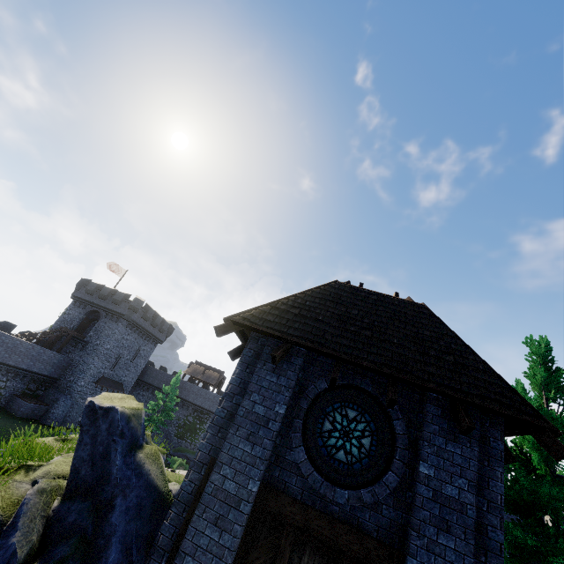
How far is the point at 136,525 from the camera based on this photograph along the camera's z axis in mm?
5574

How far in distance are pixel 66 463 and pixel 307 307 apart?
734 centimetres

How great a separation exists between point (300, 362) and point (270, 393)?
0.97 m

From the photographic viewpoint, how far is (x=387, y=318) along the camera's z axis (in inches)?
320

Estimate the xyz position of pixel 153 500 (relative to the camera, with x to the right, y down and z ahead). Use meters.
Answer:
(-2.76, 4.69, 6.06)

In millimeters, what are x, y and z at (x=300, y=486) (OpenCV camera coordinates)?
(369, 4181, 5754)

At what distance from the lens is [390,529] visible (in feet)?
17.4

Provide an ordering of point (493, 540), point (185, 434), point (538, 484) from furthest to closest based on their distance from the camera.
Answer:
1. point (185, 434)
2. point (538, 484)
3. point (493, 540)

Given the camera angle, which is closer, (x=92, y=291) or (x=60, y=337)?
(x=60, y=337)

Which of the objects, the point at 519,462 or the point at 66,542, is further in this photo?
the point at 519,462

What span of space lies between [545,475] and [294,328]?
858 cm

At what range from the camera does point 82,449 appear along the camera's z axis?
6355mm

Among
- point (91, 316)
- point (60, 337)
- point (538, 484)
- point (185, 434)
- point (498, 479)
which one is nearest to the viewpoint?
point (498, 479)

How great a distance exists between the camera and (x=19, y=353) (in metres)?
30.1

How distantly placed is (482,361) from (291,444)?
501 cm

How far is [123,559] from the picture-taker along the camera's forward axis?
5156 millimetres

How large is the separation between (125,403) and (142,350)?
40.4 metres

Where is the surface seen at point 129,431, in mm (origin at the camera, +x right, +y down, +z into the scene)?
(-3567, 3484, 6578)

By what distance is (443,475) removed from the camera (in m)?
5.38

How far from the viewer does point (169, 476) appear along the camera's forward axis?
50.8 ft

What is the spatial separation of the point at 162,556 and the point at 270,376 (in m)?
3.78

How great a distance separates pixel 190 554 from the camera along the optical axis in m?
5.14

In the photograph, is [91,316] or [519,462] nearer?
[519,462]
